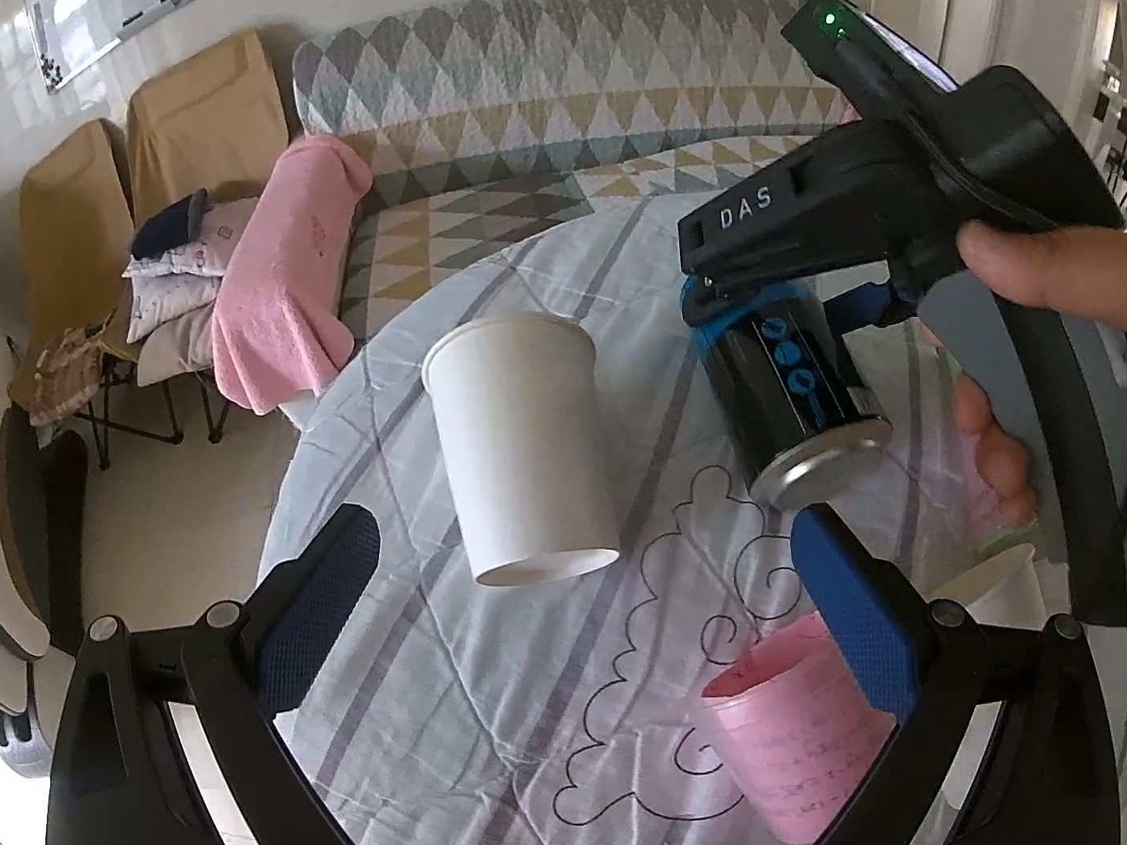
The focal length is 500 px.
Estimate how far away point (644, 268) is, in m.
0.30
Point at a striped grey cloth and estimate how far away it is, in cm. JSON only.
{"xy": [512, 682], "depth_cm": 15.4}
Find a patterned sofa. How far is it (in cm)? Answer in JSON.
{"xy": [561, 99], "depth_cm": 104.0}
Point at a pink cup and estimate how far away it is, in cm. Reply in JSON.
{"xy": [804, 746], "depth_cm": 9.4}
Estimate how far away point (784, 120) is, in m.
1.19
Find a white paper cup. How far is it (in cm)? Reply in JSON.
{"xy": [525, 455], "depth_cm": 15.9}
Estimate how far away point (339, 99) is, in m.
0.90
